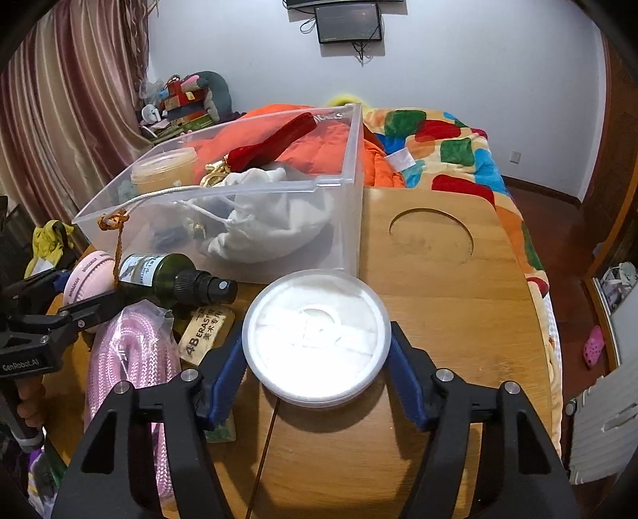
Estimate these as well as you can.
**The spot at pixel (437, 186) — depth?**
Approximately 48.9 cm.

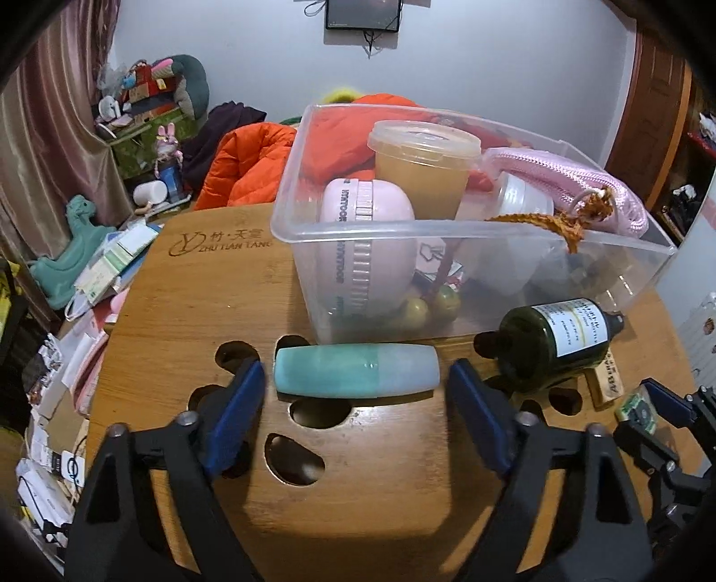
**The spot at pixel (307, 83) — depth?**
Approximately 127.3 cm.

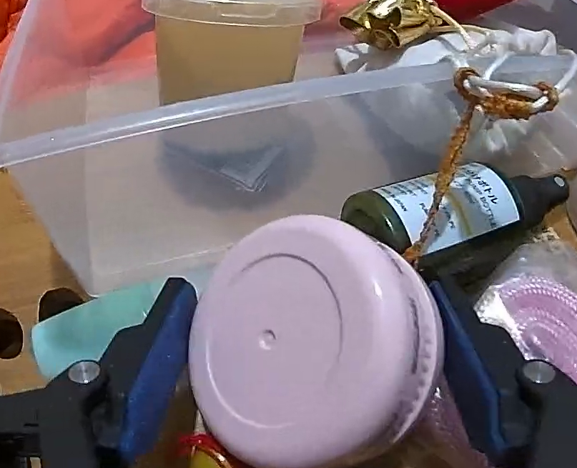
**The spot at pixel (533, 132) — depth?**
Approximately 15.7 cm.

